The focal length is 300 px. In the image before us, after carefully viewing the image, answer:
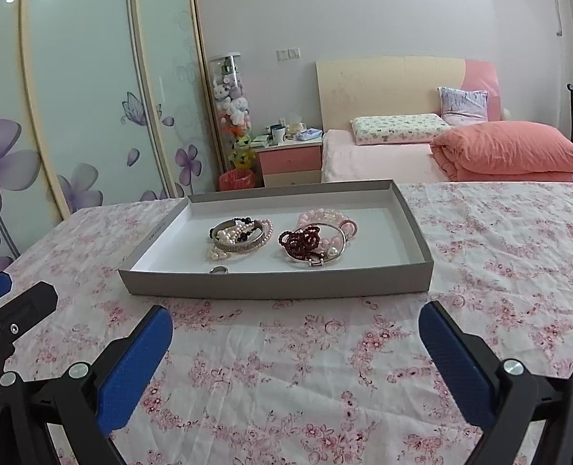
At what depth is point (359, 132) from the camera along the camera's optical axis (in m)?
1.73

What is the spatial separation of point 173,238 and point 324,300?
0.817ft

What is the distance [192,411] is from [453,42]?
8.358ft

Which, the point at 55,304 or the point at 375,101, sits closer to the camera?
the point at 55,304

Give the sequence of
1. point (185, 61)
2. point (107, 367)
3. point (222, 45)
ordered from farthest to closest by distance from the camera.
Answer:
point (222, 45) > point (185, 61) > point (107, 367)

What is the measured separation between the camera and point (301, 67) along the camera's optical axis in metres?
1.98

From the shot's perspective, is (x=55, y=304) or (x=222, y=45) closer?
(x=55, y=304)

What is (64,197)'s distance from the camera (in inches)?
33.83

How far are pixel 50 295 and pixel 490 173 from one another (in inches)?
50.20

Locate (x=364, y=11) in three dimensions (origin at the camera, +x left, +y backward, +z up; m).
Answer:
(-0.562, -1.681, 1.620)

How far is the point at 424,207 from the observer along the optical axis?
1.278 ft

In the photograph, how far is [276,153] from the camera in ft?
6.52

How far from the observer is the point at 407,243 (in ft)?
1.02

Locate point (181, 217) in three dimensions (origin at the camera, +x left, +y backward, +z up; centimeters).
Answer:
(16.1, -43.8, 2.2)

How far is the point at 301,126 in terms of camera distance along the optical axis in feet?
6.87

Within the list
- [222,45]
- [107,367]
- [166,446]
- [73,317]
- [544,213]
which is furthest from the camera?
[222,45]

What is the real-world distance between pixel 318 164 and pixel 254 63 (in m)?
0.95

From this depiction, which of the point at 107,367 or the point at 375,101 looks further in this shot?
the point at 375,101

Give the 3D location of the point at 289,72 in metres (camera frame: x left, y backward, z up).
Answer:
(-0.018, -2.010, 1.199)

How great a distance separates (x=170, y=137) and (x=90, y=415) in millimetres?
1848

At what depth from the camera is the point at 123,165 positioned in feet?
4.17

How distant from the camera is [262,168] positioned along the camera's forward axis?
2070 millimetres

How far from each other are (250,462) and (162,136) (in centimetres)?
171.9
